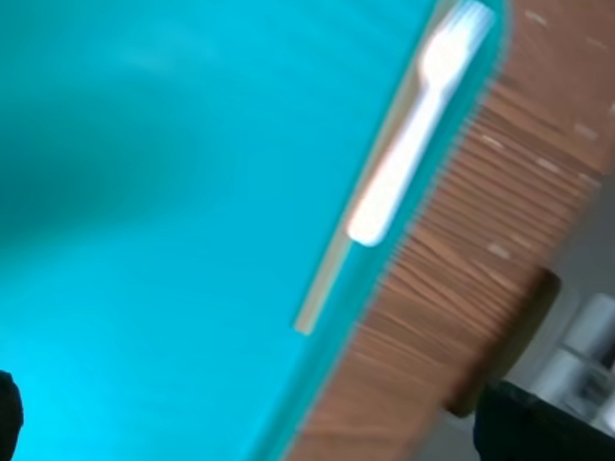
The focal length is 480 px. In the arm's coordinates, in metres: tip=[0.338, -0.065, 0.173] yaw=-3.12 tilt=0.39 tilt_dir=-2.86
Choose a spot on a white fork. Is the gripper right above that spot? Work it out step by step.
White fork: at (456, 39)
Going straight down, the gripper lands at: (123, 180)
Gap right in the image ≈ 0.202 m
Gap up in the image ≈ 0.073 m
Image right, in the arm's axes = (cos(yaw), sin(yaw)) = (cos(-3.12), sin(-3.12)) = (-1.000, -0.022)
Image up, in the arm's axes = (-sin(yaw), cos(yaw)) = (0.022, -1.000)
Move = gap right × image right + gap up × image up = 0.202 × (-1.000, -0.022) + 0.073 × (0.022, -1.000) = (-0.200, -0.077) m
New position = tip + move = (0.338, -0.065) + (-0.200, -0.077) = (0.138, -0.142) m
Distance to move = √((-0.200)² + (-0.077)²) = 0.214 m
Lined up (within 0.02 m)? 0.214 ≥ 0.02, so no
